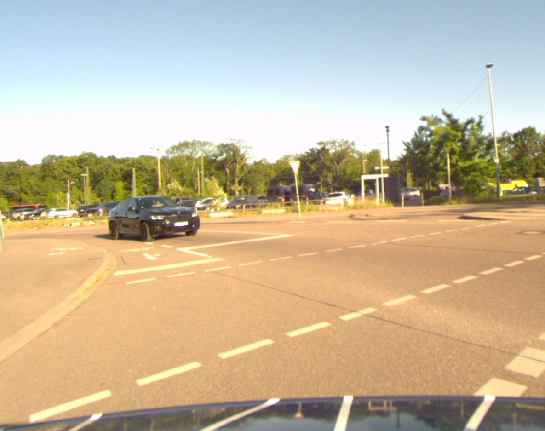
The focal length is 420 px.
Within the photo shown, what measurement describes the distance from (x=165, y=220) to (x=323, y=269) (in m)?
9.04

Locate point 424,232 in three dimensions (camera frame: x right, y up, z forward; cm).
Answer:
(477, -55, 1232)

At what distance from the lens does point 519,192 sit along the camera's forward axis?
88.6 feet

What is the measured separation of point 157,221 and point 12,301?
8.55 metres

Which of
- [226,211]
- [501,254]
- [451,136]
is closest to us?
[501,254]

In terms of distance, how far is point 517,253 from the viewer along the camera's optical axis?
7.89 metres

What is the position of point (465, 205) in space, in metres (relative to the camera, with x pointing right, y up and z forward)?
(11.61, 0.55, 23.28)

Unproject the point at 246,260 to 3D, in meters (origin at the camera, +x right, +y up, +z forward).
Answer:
(-0.49, -1.05, 10.36)

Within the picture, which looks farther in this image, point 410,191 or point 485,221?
point 410,191

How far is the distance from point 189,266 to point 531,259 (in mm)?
7347

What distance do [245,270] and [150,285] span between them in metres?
1.77

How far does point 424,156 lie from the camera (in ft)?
101

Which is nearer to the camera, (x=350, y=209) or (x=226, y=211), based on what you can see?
(x=350, y=209)

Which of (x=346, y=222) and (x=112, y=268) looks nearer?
(x=112, y=268)

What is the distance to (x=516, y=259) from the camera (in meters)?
7.36

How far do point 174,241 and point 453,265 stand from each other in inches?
448

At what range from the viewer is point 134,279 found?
9178 millimetres

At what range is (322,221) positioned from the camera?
21.5 m

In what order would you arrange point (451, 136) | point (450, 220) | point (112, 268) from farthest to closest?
point (451, 136), point (450, 220), point (112, 268)

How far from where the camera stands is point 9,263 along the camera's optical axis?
12263mm

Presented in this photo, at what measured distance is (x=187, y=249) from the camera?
13579 mm

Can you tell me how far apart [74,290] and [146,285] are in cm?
113

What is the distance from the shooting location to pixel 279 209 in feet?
99.3
